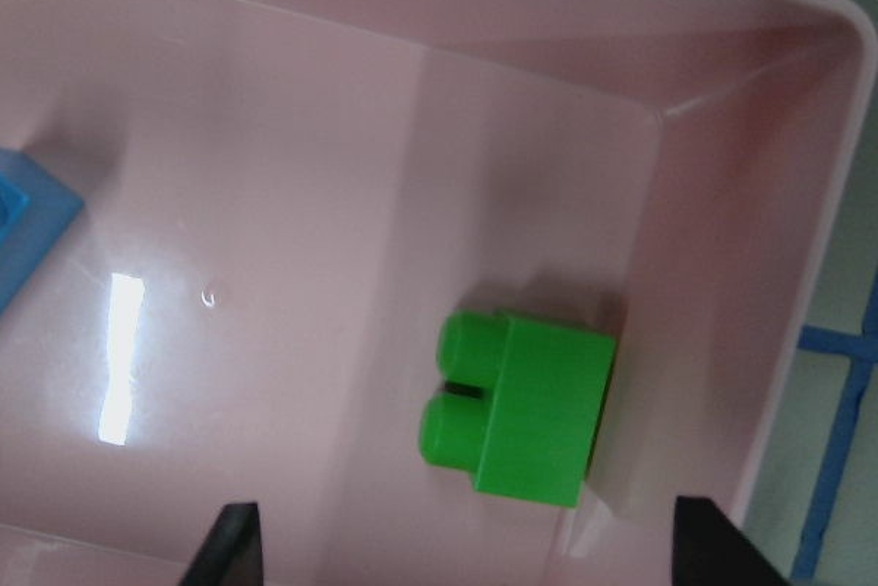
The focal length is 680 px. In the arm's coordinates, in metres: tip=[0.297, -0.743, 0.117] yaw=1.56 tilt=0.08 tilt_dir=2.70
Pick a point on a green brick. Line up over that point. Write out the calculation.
Green brick: at (528, 408)
Going straight down, the gripper lands at: (439, 429)
Error right in the image: about 0.031 m
Error up in the image: about 0.008 m
Image right, in the arm's axes = (cos(yaw), sin(yaw)) = (cos(1.56), sin(1.56)) = (0.011, 1.000)
Image up, in the arm's axes = (-sin(yaw), cos(yaw)) = (-1.000, 0.011)
Move = error right * image right + error up * image up = 0.031 * (0.011, 1.000) + 0.008 * (-1.000, 0.011) = (-0.008, 0.031) m
New position = tip + move = (0.297, -0.743) + (-0.008, 0.031) = (0.289, -0.712) m
Distance to move = sqrt((-0.008)^2 + 0.031^2) = 0.032 m
Lined up already (within 0.02 m)? 0.032 >= 0.02, so no
